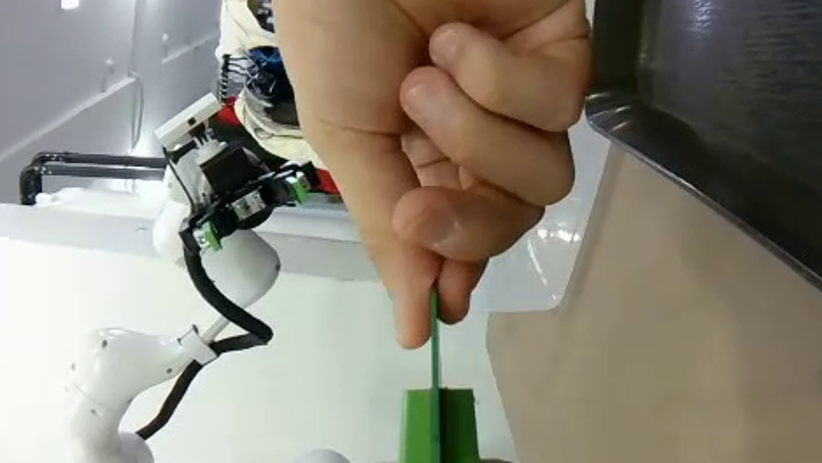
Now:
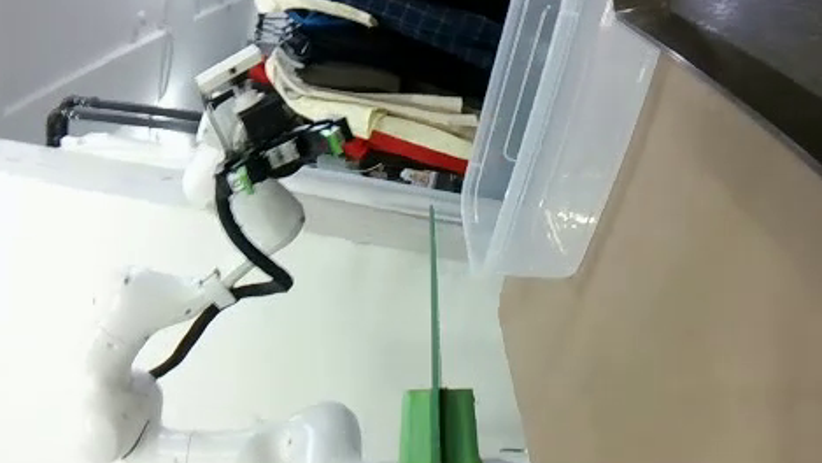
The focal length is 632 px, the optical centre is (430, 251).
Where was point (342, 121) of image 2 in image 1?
[307, 166]
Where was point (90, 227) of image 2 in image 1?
[70, 283]
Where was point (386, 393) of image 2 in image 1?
[378, 434]
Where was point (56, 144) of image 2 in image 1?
[31, 202]
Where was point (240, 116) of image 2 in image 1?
[203, 168]
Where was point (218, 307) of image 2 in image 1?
[199, 363]
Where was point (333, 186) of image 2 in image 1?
[312, 223]
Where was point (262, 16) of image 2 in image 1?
[227, 57]
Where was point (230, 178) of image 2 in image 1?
[196, 234]
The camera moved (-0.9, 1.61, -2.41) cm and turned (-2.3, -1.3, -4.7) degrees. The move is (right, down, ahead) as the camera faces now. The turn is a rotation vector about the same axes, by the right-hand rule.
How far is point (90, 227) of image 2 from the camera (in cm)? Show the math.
Same point in image 1: (70, 283)
Lens distortion: too large to triangulate
Estimated depth ≈ 181.8 cm
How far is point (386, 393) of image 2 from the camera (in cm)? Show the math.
Same point in image 1: (378, 434)
Lens distortion: small
Corrected for the turn = (378, 434) rotated by (2.3, 1.3, 4.7) degrees = (379, 402)
Shift in y = 402 - 393 = 9 px, too small to triangulate
Estimated depth ≈ 210.2 cm
